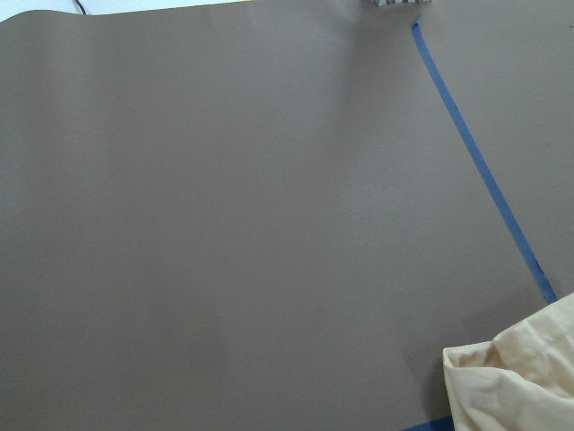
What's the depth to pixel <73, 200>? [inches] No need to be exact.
12 inches
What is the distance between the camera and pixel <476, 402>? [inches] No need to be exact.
10 inches
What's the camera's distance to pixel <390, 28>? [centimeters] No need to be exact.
42 centimeters
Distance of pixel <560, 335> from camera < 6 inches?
no
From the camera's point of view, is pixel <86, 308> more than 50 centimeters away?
no
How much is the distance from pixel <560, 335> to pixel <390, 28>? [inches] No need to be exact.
12 inches
